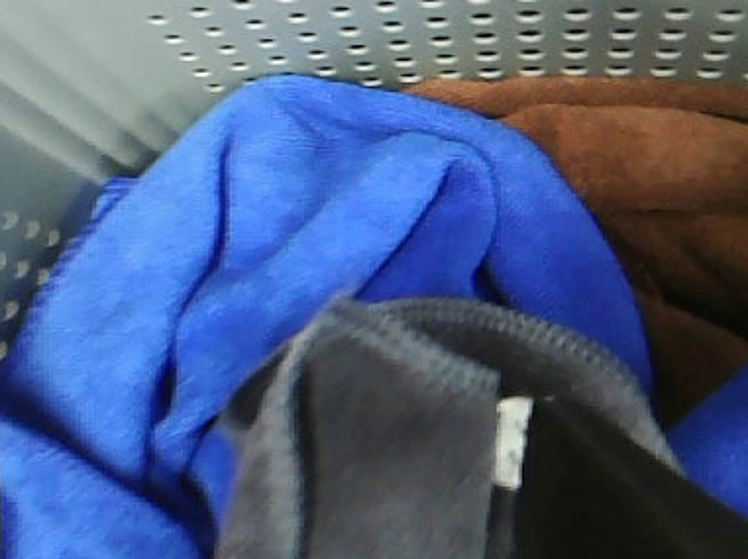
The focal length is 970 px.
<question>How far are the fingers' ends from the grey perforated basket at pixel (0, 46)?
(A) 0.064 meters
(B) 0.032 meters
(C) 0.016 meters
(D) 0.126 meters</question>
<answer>(D)</answer>
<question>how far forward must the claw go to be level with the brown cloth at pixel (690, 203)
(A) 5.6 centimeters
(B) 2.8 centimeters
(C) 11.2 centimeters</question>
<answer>(C)</answer>
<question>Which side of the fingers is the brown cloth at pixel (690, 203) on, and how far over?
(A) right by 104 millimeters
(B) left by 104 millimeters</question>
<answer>(A)</answer>
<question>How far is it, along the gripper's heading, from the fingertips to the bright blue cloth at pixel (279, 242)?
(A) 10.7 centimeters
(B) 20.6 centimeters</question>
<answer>(A)</answer>
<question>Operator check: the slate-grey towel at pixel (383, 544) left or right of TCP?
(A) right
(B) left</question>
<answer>(A)</answer>
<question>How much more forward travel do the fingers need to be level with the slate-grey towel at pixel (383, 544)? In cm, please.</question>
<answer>1.9 centimeters.</answer>
